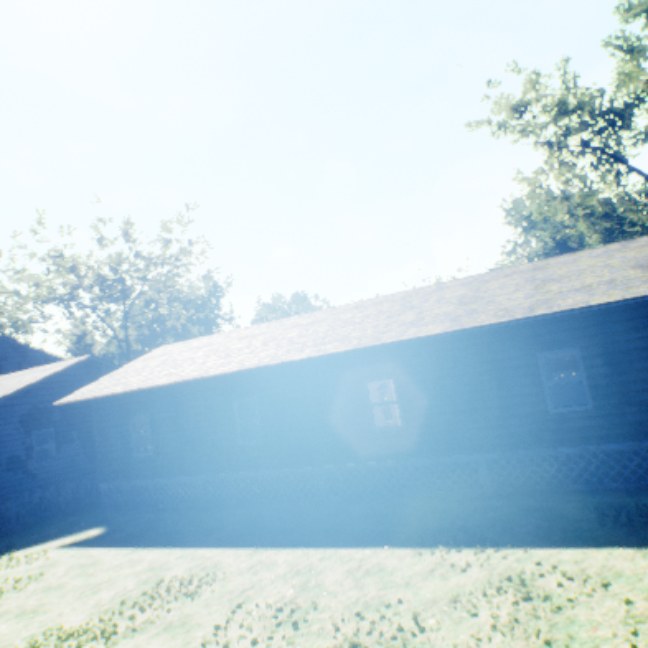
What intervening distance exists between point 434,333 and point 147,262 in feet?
133

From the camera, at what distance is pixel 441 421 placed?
1541cm

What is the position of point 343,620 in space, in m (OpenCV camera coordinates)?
(0.29, 4.60, 8.40)

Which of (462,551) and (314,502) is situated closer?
(462,551)

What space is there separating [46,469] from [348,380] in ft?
49.3

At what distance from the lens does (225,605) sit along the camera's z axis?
9677 mm

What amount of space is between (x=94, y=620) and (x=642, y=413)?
42.5 feet

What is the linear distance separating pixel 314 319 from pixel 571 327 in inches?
396

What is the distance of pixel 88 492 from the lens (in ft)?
75.3

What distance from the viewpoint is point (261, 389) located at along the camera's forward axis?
18.1m

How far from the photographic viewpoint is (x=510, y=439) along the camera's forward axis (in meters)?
14.6

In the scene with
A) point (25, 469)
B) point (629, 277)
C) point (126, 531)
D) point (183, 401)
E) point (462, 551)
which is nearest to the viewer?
point (462, 551)

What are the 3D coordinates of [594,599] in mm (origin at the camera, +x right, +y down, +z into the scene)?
(3894, 3979, 7957)

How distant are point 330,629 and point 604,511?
7.01 m

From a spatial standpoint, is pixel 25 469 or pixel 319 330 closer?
pixel 319 330

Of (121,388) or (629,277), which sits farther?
(121,388)

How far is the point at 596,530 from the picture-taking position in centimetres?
1080

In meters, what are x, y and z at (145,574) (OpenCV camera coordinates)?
(-4.10, 5.73, 12.17)

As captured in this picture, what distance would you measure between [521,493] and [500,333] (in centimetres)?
425

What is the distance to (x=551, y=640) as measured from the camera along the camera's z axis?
7.02 metres

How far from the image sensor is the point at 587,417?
1381 cm

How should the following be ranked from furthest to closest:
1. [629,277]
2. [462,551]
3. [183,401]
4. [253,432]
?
[253,432] > [183,401] > [629,277] > [462,551]

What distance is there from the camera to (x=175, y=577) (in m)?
11.6
